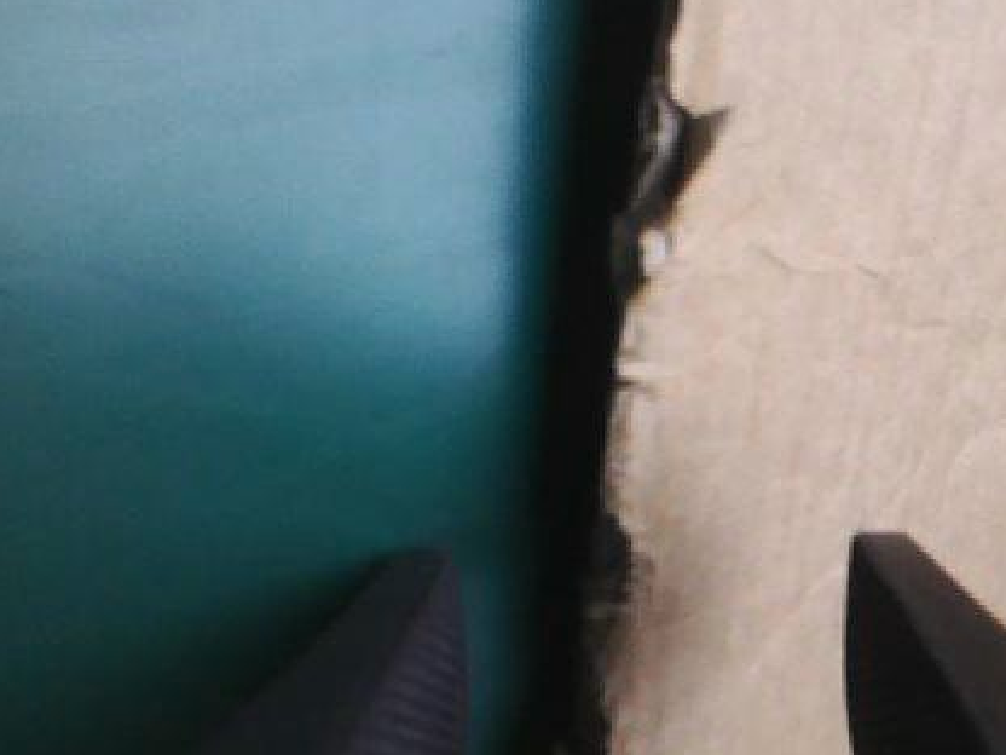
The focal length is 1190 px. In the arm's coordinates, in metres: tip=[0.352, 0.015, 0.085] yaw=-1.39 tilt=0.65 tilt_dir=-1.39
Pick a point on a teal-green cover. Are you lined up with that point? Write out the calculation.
Teal-green cover: pixel (218, 56)
Where the gripper would land if lowered straight down: (615, 599)
Gap right in the picture ≈ -0.032 m
Gap up in the picture ≈ 0.060 m
Picture right, in the arm's axes = (cos(yaw), sin(yaw)) = (cos(-1.39), sin(-1.39)) = (0.180, -0.984)
Picture up, in the arm's axes = (-sin(yaw), cos(yaw)) = (0.984, 0.180)
Move = gap right · picture right + gap up · picture up = -0.032 · (0.180, -0.984) + 0.060 · (0.984, 0.180) = (0.053, 0.042) m
New position = tip + move = (0.352, 0.015) + (0.053, 0.042) = (0.405, 0.057) m
Length of the move = √(0.053² + 0.042²) = 0.068 m
Lined up (within 0.02 m)? 0.068 ≥ 0.02, so no
